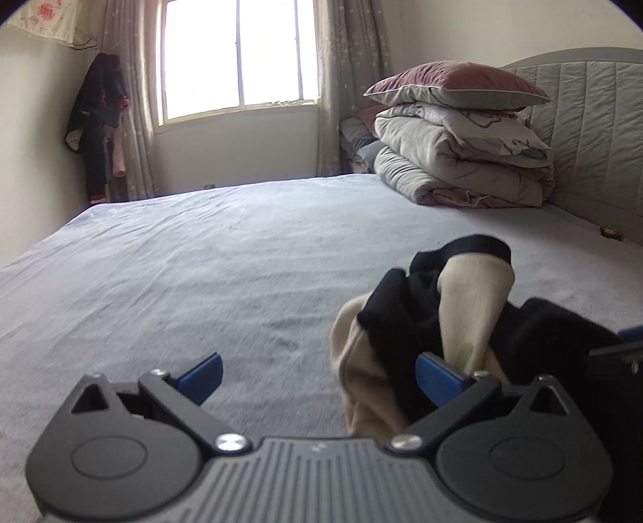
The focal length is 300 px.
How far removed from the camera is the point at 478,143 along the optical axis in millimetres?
659

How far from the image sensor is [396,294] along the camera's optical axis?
0.19 metres

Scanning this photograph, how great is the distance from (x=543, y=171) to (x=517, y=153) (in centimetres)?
20.8

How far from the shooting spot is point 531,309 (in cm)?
15.2

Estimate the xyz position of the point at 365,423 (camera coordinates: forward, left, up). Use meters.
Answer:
(0.185, -0.031, -0.095)

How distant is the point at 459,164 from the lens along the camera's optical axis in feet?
2.37

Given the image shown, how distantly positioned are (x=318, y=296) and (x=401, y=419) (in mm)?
226

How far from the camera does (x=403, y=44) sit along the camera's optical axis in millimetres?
1869

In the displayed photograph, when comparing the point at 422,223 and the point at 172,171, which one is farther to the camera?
the point at 172,171

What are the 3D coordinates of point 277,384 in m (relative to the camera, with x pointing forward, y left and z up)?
(0.245, 0.036, -0.086)

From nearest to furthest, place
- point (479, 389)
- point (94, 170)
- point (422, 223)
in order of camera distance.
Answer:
1. point (479, 389)
2. point (422, 223)
3. point (94, 170)

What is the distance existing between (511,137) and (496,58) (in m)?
0.93

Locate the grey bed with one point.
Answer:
(201, 258)

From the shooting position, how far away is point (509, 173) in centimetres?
74.2

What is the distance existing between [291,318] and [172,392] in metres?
0.26

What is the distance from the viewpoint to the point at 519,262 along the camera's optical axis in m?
0.44

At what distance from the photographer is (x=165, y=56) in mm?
1747
